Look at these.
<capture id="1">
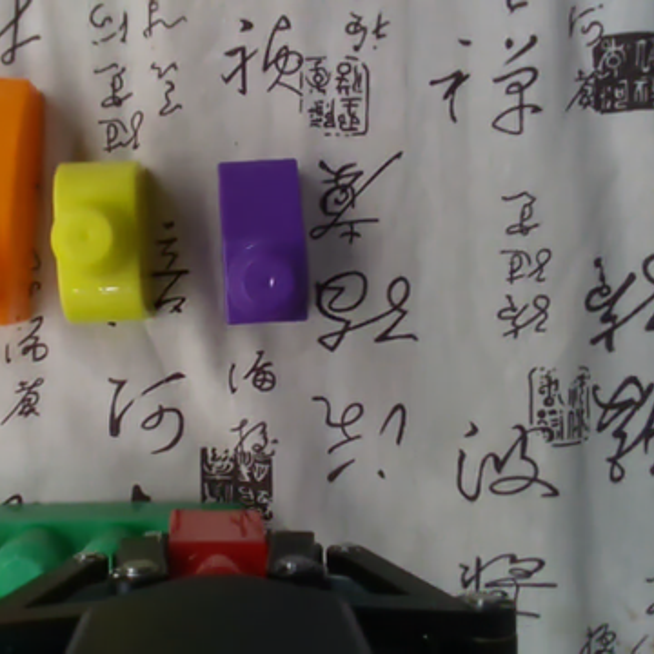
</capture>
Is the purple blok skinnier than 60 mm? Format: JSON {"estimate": true}
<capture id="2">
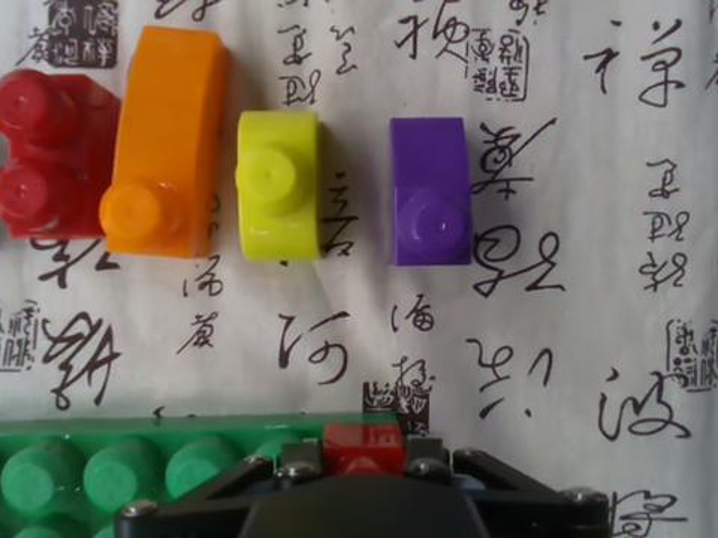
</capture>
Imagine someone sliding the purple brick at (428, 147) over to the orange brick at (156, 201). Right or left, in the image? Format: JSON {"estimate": "left"}
